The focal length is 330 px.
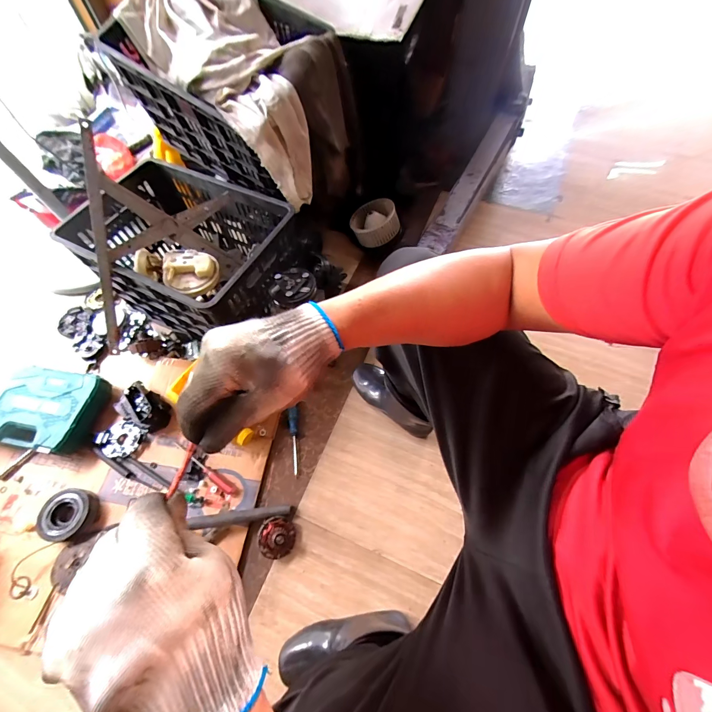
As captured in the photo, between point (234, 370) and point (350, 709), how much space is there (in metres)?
0.304

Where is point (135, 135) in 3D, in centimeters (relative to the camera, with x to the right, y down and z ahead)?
(-79.2, -79.2, 117.7)

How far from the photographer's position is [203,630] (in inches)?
7.15

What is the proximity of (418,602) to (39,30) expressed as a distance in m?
2.269

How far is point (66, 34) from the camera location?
131.4cm

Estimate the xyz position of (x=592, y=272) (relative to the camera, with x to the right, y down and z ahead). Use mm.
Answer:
(184, -65, 254)

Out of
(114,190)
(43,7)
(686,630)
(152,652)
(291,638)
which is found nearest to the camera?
(152,652)

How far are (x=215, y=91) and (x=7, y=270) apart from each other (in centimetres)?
95.7

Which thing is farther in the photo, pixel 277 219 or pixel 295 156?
pixel 277 219

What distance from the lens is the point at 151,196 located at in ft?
3.082

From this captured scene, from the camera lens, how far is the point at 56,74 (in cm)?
134.1

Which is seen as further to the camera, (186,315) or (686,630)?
(186,315)

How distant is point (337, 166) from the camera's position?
922mm

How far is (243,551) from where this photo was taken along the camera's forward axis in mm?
699

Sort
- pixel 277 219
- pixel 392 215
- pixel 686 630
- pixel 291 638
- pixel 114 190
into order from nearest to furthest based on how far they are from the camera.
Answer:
pixel 686 630, pixel 291 638, pixel 114 190, pixel 277 219, pixel 392 215

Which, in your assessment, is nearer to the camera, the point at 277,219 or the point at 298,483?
the point at 298,483

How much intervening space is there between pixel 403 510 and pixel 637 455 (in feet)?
1.825

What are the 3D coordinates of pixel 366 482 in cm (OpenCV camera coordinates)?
(2.4, 29.8, 77.1)

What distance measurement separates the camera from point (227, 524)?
70.6 centimetres

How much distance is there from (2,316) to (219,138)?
87.4 centimetres

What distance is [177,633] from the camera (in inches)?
6.93

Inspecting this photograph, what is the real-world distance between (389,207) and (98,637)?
1.099m

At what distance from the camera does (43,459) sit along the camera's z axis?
0.801 m
